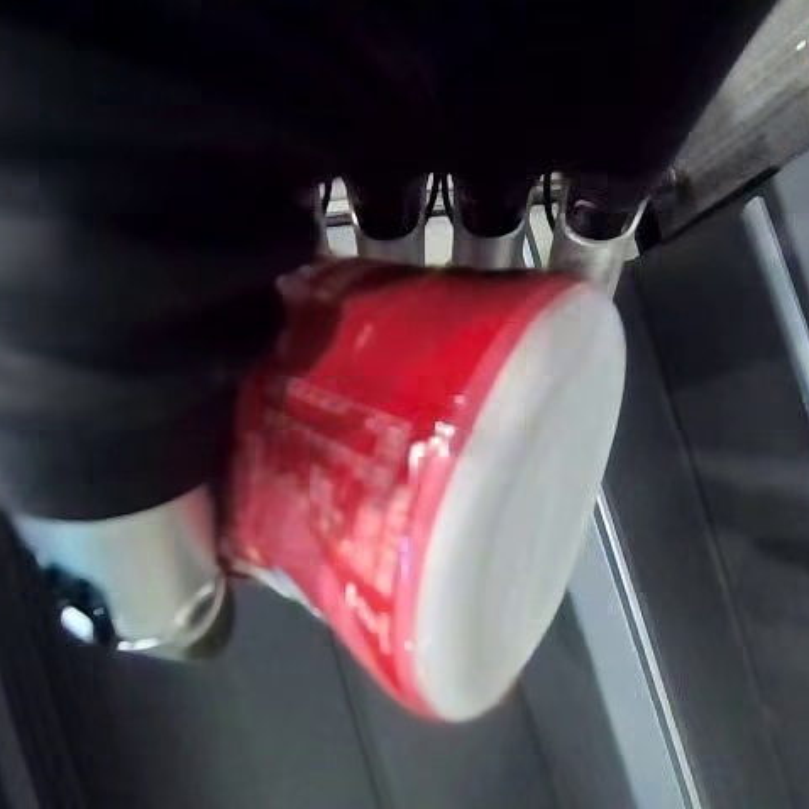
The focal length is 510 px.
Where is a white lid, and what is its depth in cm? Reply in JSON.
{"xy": [517, 503], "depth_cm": 7.1}
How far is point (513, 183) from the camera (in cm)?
9.3
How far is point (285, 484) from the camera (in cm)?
7.5
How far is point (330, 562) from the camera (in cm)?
7.1
